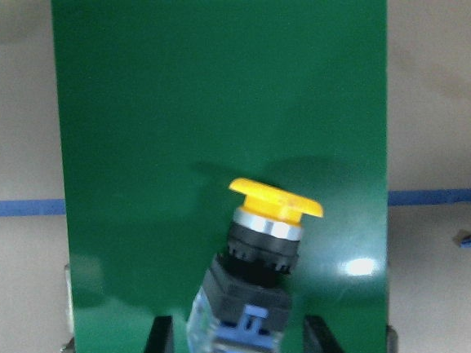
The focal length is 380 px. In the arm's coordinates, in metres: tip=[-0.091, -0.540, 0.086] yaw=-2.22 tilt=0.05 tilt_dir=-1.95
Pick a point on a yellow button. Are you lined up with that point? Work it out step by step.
Yellow button: at (255, 285)
Going straight down, the gripper lands at: (241, 332)
Gap right in the picture: about 0.006 m
Gap up in the picture: about 0.022 m
Picture right, in the arm's axes = (cos(yaw), sin(yaw)) = (cos(-2.22), sin(-2.22)) = (-0.605, -0.797)
Picture up, in the arm's axes = (-sin(yaw), cos(yaw)) = (0.797, -0.605)
Move = gap right * picture right + gap up * picture up = 0.006 * (-0.605, -0.797) + 0.022 * (0.797, -0.605) = (0.014, -0.018) m
Goal = tip + move = (-0.091, -0.540) + (0.014, -0.018) = (-0.077, -0.558) m
Distance to move = sqrt(0.014^2 + (-0.018)^2) = 0.023 m
Lined up (within 0.02 m)? 0.023 >= 0.02, so no
